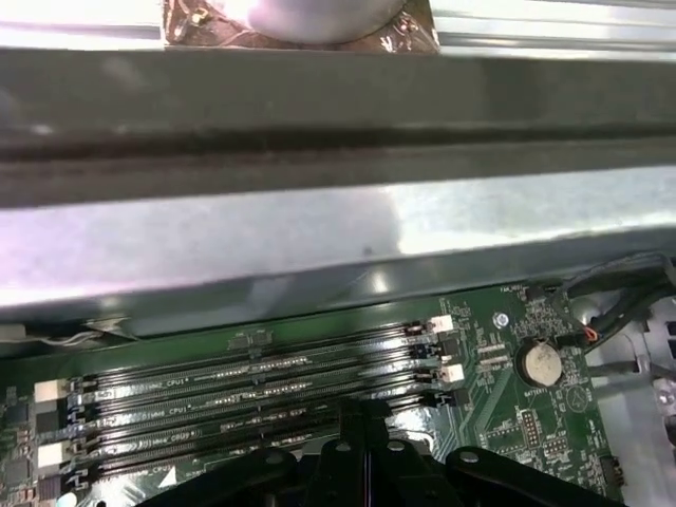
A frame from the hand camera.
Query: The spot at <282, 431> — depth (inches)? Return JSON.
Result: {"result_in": 7}
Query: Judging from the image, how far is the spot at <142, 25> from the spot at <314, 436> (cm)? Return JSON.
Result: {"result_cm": 22}
